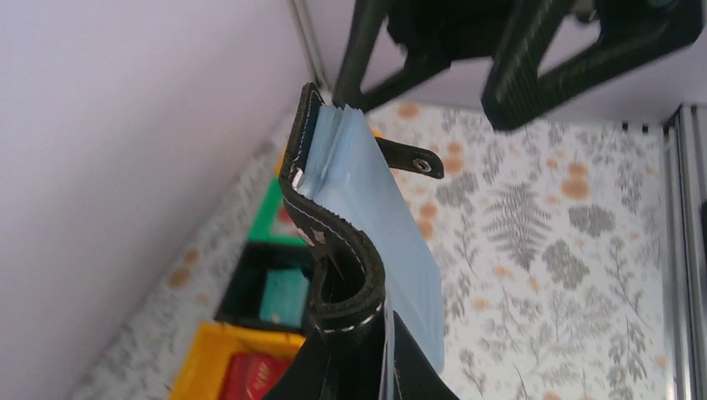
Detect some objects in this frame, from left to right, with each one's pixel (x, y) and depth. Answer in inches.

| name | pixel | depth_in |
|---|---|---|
| yellow bin | [202, 376] | 17.7 |
| red object | [248, 376] | 18.3 |
| teal object | [283, 301] | 20.5 |

